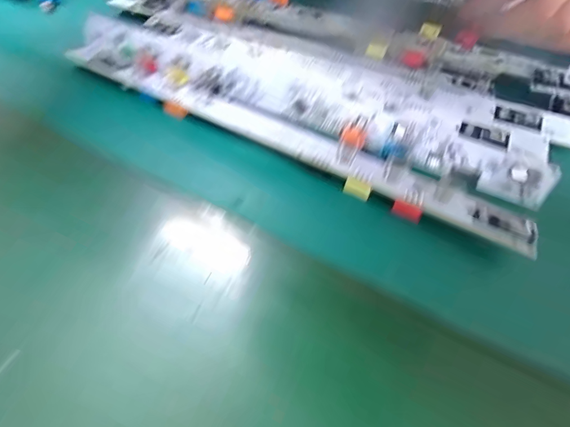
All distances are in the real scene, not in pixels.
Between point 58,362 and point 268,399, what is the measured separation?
0.888ft

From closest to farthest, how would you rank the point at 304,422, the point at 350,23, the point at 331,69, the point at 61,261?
the point at 331,69, the point at 350,23, the point at 304,422, the point at 61,261

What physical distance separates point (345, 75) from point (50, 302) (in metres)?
0.455

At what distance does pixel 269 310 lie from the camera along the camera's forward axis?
1.660 feet

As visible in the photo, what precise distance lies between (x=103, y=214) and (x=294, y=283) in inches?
11.40

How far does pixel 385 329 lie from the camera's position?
39.7 cm

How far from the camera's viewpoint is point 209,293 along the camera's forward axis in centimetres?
52.4

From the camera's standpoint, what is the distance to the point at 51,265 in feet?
1.466

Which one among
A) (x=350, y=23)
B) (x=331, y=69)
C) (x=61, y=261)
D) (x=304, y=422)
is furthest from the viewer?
(x=61, y=261)

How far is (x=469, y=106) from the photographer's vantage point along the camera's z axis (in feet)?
0.686

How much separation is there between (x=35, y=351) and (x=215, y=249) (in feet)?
0.846

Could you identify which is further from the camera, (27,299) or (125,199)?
(125,199)

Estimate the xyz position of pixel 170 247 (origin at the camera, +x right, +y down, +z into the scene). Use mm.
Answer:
(-176, 53, 527)

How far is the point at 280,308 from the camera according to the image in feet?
1.646

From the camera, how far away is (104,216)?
0.485 metres

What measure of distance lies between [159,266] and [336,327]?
27.5cm

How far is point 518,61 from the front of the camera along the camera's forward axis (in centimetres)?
23.4

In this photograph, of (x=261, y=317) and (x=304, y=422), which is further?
(x=261, y=317)

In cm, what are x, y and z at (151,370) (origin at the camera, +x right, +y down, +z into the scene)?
(-18.5, 21.8, 47.4)

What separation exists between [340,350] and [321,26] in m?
0.354

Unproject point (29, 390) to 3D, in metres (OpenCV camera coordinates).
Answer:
(-0.309, 0.214, 0.414)

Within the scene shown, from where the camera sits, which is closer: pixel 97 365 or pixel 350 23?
pixel 350 23

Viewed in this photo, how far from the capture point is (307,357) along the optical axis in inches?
17.57
